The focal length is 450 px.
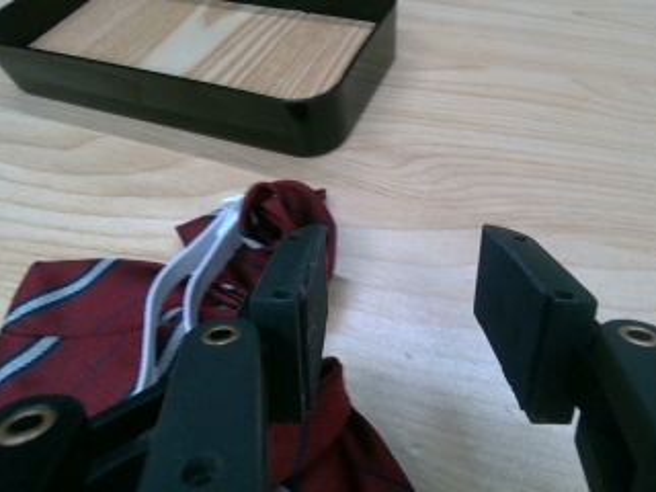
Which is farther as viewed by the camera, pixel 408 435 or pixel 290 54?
pixel 290 54

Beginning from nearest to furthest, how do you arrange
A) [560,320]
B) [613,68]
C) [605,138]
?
1. [560,320]
2. [605,138]
3. [613,68]

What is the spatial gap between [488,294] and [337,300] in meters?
0.070

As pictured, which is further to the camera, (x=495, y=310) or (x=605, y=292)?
(x=605, y=292)

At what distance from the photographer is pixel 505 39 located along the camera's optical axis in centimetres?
22.6

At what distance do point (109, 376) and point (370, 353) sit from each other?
8.3cm

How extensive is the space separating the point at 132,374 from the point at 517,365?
0.119 metres

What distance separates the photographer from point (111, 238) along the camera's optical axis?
0.185 m

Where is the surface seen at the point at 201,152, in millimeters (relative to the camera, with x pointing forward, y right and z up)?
(207, -56, 42)

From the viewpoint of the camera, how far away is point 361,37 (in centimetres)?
22.6

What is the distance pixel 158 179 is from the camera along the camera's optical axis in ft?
0.658

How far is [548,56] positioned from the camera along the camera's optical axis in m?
0.214

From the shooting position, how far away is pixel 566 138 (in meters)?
0.181

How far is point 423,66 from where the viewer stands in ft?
0.727

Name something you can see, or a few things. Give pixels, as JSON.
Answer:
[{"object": "red striped tie", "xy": [76, 316]}]

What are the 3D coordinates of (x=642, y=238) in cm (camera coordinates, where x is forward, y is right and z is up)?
(15.0, 11.3, 0.3)

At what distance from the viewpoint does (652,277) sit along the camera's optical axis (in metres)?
0.142

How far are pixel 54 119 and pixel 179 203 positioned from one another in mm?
101
